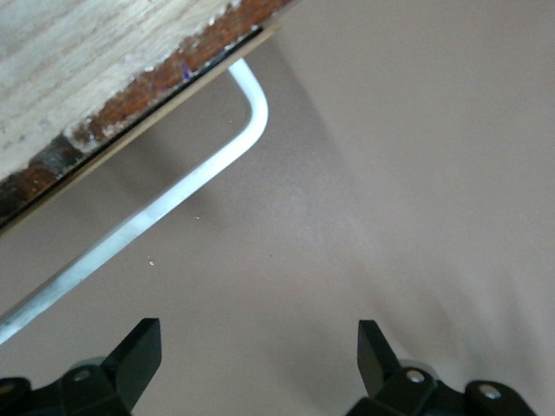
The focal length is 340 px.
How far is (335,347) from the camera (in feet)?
1.175

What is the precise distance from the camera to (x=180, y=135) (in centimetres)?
27.4

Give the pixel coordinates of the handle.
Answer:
(173, 204)

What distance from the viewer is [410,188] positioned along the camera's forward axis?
34.2 centimetres

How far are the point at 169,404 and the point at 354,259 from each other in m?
0.229

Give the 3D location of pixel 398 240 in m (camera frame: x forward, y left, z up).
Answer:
(0.352, -0.124, -0.030)

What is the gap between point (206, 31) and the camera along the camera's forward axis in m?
0.099

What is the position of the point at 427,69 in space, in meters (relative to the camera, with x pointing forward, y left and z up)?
(0.318, -0.141, 0.136)

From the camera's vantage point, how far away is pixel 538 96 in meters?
0.359

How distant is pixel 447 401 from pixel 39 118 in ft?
0.613

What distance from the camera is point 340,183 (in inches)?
12.61

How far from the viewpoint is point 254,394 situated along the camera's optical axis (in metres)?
0.344

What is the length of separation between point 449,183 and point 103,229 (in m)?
0.336

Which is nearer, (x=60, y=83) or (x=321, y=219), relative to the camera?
(x=60, y=83)

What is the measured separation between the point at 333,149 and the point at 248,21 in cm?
21.8

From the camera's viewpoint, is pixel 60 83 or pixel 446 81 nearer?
pixel 60 83

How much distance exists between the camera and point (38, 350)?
0.916ft

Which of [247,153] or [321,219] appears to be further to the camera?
[321,219]
